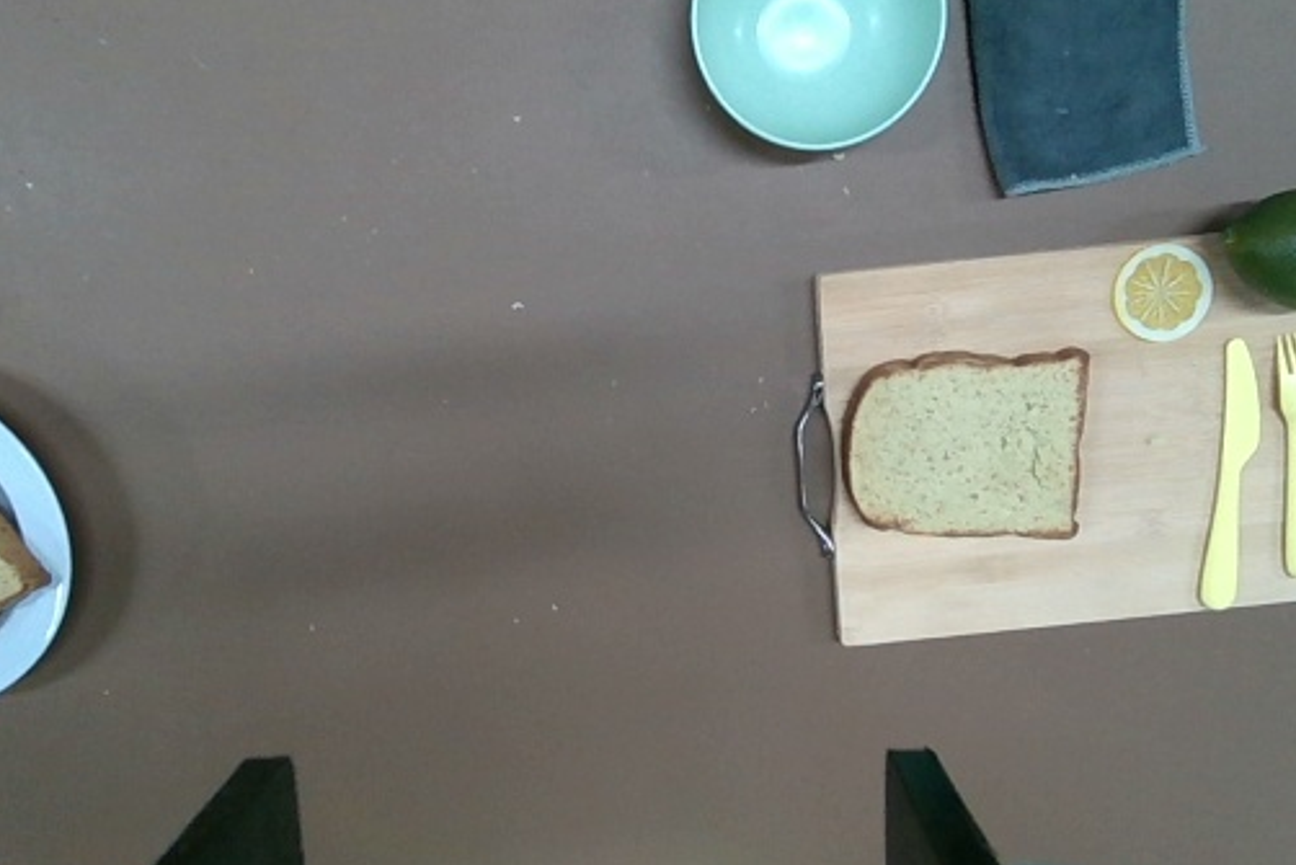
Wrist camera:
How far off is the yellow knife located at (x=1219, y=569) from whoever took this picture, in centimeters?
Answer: about 62.6 centimeters
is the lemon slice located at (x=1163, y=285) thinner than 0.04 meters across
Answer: no
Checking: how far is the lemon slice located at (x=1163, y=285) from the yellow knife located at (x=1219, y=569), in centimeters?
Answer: about 18.7 centimeters
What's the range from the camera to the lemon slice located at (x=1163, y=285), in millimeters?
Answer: about 589 millimeters
